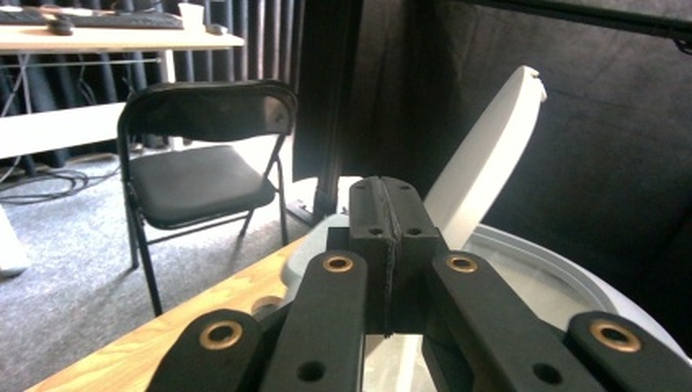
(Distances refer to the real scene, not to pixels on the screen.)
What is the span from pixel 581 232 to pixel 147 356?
1.244 m

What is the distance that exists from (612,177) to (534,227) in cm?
28.2

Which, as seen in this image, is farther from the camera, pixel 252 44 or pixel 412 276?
pixel 252 44

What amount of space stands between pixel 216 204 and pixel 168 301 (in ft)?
1.461

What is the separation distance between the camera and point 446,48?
4.070 feet

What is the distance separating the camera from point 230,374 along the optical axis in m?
0.049

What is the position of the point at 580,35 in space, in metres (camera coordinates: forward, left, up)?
(0.998, -0.672, 0.457)

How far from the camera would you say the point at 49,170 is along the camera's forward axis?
5.446 feet

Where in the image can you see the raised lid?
(488,154)

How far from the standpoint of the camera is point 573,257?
1174 millimetres

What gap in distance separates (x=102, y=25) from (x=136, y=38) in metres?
0.153

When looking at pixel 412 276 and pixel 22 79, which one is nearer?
pixel 412 276

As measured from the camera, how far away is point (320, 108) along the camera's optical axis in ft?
4.653

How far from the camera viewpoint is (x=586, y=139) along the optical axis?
1061mm

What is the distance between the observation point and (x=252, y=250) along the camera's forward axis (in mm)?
1409

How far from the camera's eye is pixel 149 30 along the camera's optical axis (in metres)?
1.283

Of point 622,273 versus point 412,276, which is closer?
point 412,276

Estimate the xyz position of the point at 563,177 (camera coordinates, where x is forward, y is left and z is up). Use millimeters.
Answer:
(1127, -705, 59)
